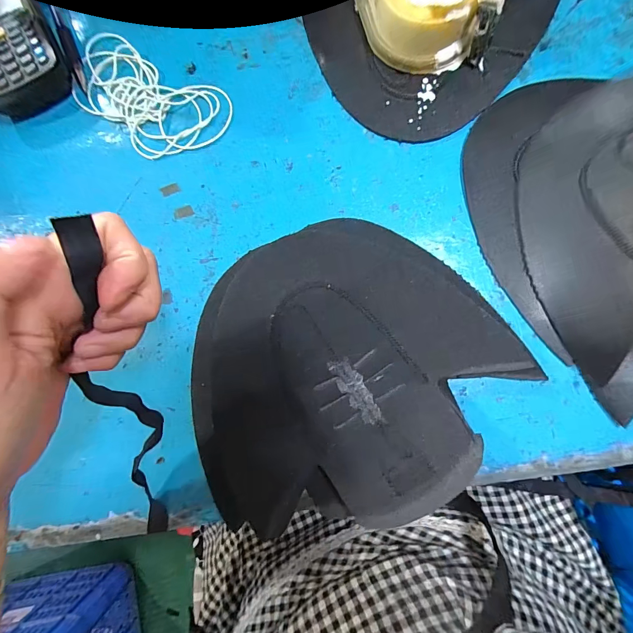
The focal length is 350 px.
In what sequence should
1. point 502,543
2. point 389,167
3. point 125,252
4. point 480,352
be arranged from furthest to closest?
1. point 502,543
2. point 389,167
3. point 480,352
4. point 125,252

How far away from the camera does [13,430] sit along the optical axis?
0.126 meters

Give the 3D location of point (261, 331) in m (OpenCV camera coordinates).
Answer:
(-0.038, 0.010, 0.239)

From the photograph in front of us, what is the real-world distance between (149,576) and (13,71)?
1.168 metres

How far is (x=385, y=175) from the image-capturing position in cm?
26.2

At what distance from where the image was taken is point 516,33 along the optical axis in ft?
0.862

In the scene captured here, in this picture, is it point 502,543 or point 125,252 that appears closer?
point 125,252

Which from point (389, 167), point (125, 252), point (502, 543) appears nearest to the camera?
point (125, 252)

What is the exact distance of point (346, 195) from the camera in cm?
26.2

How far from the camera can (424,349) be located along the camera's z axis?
23.4 cm

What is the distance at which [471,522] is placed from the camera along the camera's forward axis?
0.310 metres

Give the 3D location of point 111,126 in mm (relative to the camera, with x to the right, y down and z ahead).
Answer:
(-156, -145, 265)

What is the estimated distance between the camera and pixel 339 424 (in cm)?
23.1

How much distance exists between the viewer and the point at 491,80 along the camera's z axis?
0.263m

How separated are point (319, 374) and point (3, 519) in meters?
0.175

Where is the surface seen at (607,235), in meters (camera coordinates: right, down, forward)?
(0.194, -0.054, 0.231)

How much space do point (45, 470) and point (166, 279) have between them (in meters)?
0.173

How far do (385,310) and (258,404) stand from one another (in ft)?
0.353

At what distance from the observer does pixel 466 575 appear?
26.0 centimetres

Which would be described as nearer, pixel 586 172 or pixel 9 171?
pixel 586 172

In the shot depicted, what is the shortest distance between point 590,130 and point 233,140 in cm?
25.3

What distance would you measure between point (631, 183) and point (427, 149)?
0.132 m

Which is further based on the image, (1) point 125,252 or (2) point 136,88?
(2) point 136,88
